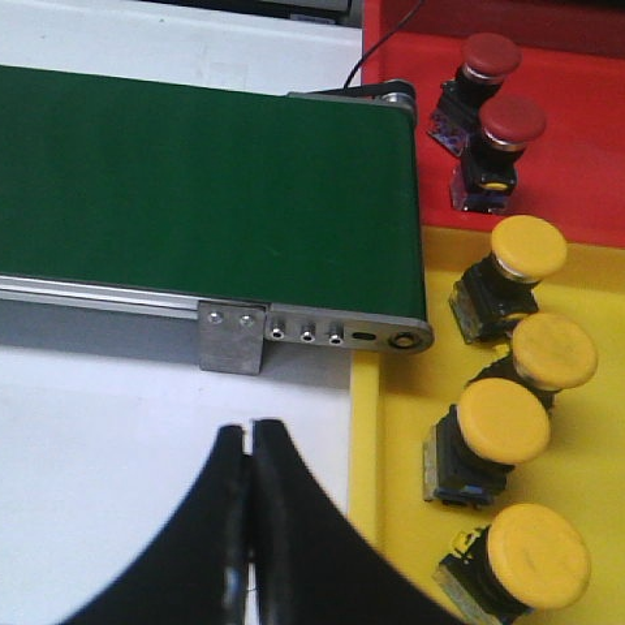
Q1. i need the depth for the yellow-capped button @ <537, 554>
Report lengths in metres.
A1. 0.242 metres

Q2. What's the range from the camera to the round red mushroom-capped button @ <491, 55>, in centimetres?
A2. 41.0 centimetres

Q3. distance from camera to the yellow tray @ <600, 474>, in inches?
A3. 13.4 inches

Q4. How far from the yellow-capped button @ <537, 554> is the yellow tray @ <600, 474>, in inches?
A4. 4.9 inches

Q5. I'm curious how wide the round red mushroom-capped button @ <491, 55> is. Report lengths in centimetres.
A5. 3.7 centimetres

